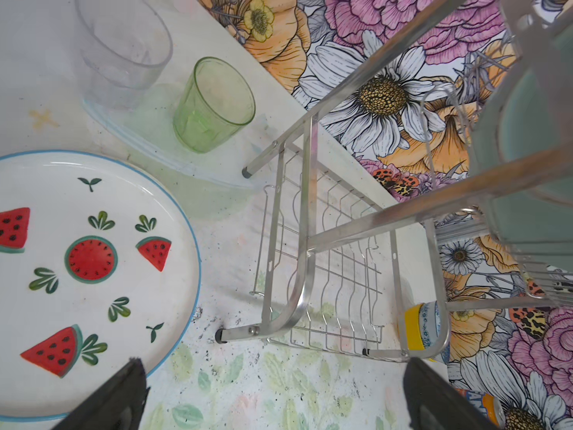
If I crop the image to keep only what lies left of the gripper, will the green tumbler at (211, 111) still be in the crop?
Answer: yes
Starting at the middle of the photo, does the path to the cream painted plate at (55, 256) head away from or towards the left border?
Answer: towards
